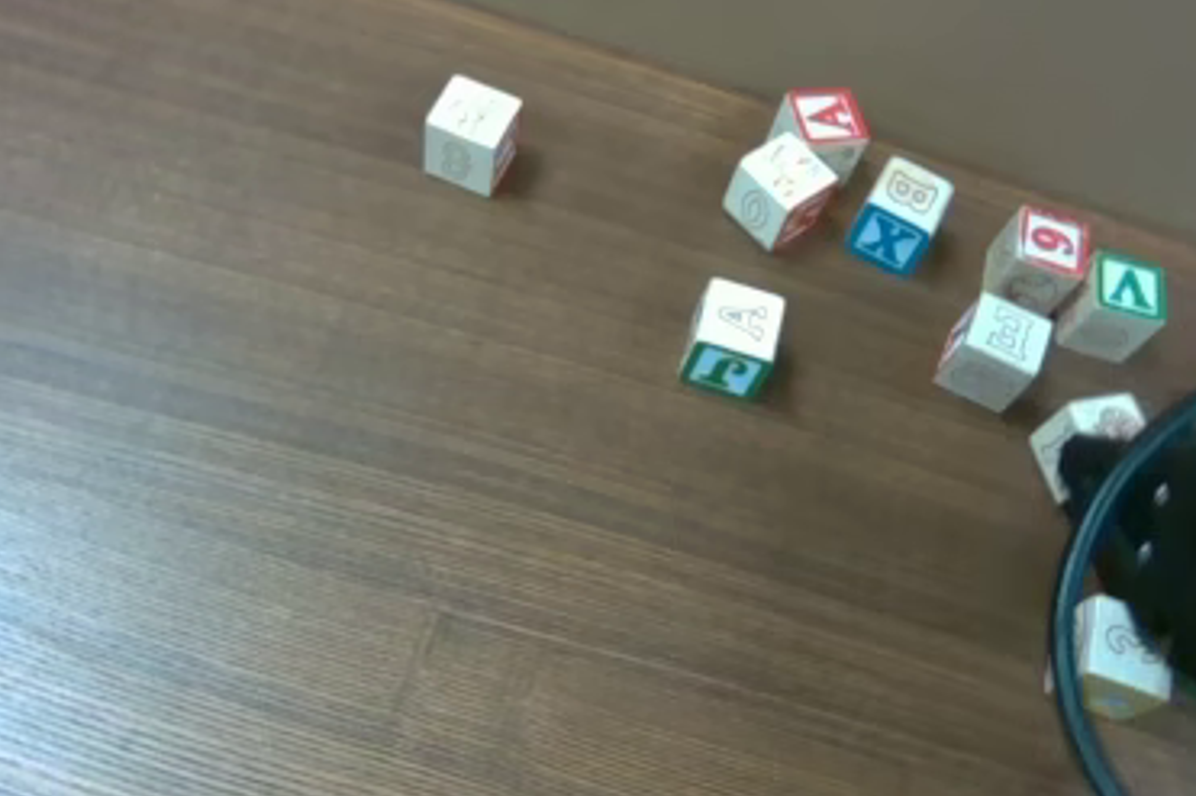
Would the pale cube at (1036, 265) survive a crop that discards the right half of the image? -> No
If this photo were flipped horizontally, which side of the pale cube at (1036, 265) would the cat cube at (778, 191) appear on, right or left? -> Right
